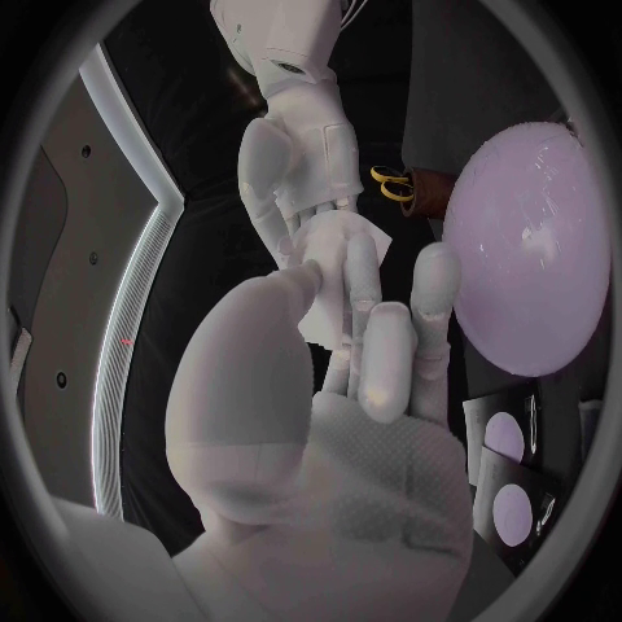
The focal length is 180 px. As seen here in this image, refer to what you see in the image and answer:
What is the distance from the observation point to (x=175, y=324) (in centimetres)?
75.7

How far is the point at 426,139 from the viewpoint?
301 millimetres

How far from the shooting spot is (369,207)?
2.422 ft

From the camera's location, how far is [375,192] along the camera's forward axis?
762 mm

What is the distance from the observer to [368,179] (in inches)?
31.23

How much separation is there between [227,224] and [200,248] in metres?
0.20

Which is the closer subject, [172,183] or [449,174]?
[449,174]

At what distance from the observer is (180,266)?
34.43 inches

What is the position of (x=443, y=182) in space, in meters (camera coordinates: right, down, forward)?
(0.237, -0.190, 0.233)

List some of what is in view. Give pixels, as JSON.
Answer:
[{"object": "balloon", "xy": [533, 250]}]

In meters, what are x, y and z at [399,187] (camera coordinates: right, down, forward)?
(0.156, -0.181, 0.265)

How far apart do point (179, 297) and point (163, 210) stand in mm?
623

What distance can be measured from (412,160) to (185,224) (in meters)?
1.34

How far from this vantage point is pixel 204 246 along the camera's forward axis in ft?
2.89

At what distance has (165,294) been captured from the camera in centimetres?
83.3

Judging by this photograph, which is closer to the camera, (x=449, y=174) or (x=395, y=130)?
(x=449, y=174)

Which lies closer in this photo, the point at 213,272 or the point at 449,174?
the point at 449,174

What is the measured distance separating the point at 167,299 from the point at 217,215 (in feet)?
1.67
